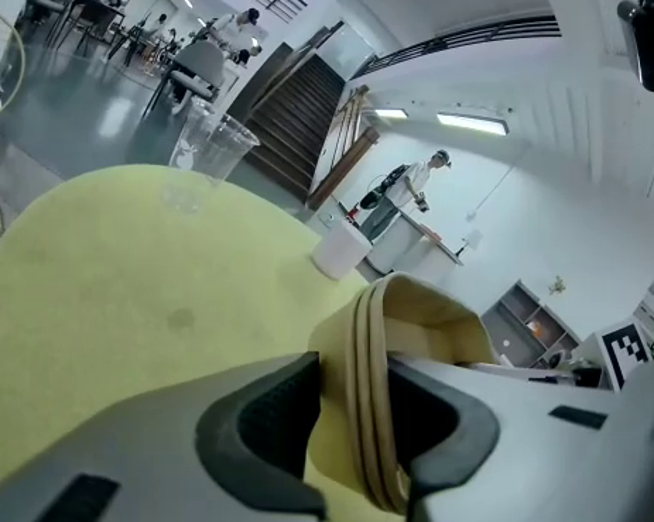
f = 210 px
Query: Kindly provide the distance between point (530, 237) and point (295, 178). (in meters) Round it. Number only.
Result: 2.7
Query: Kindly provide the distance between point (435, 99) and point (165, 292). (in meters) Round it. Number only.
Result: 3.8
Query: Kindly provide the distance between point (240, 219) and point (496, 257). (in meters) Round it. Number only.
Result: 2.3
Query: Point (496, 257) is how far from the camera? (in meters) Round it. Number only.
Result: 1.7
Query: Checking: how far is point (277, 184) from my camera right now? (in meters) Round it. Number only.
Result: 2.4
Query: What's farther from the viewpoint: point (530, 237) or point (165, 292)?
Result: point (530, 237)
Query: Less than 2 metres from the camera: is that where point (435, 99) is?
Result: No
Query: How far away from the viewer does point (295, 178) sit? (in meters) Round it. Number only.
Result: 2.6
